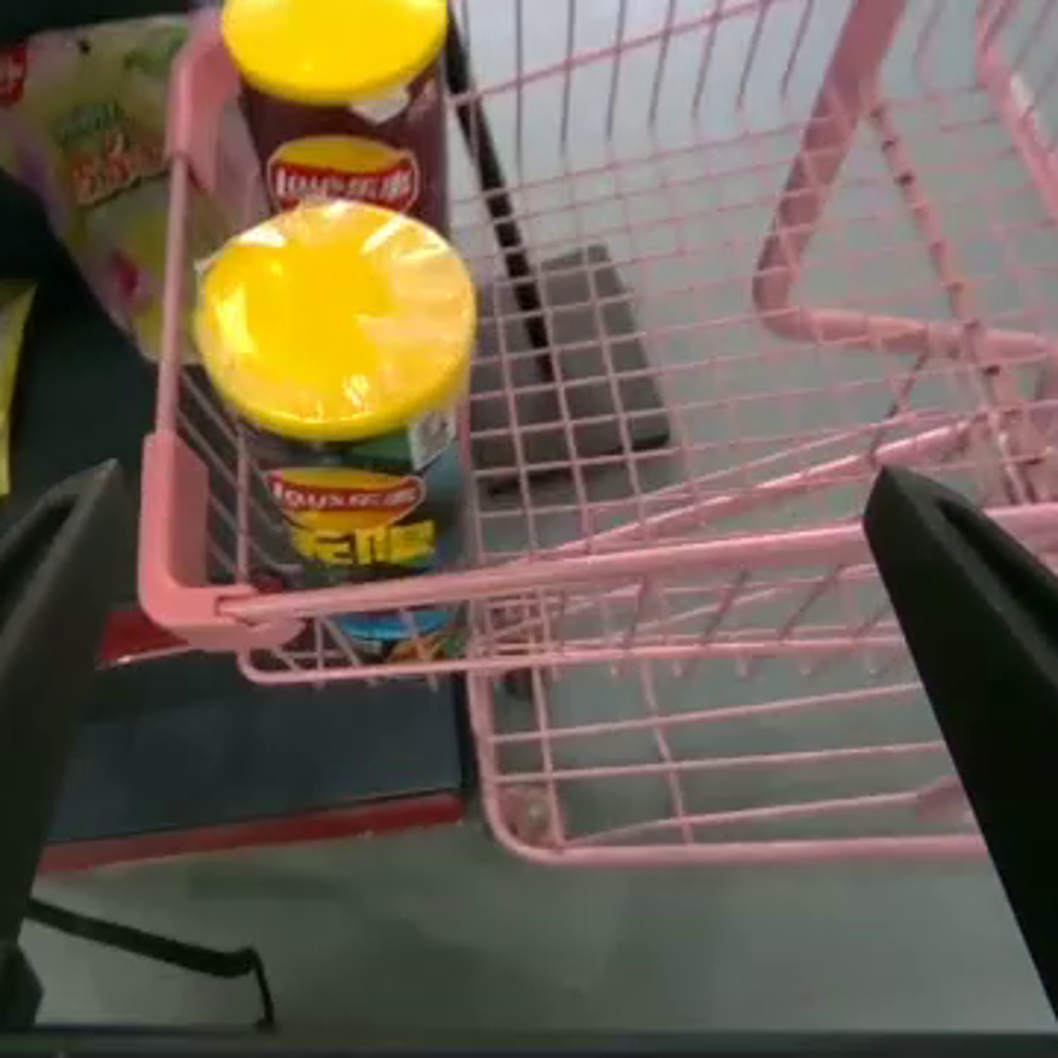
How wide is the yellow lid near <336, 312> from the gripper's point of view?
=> 6.8 cm
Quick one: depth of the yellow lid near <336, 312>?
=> 23.1 cm
